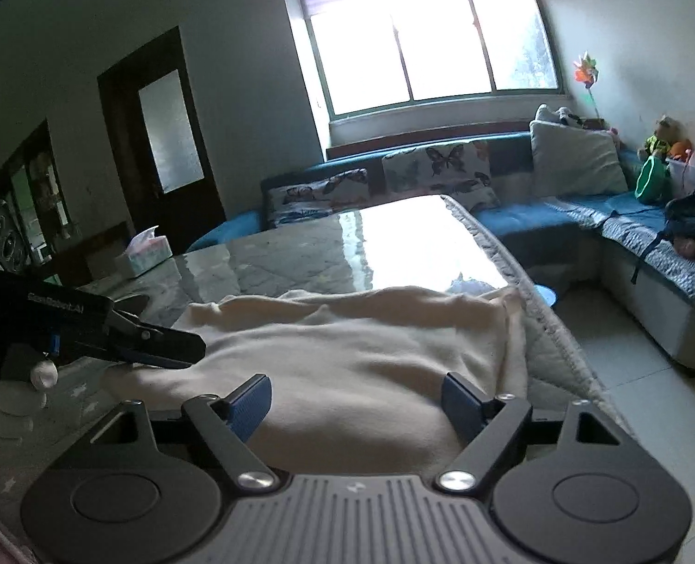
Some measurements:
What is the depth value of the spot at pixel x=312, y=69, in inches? 87.3 inches
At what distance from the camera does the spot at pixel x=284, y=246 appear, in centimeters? 55.0 centimeters
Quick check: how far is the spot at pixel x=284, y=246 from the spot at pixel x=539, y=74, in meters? 3.006 meters
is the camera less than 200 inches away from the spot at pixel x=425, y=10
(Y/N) Y
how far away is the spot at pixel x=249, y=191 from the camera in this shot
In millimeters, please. 2223 millimeters
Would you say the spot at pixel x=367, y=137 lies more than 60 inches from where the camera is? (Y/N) Y
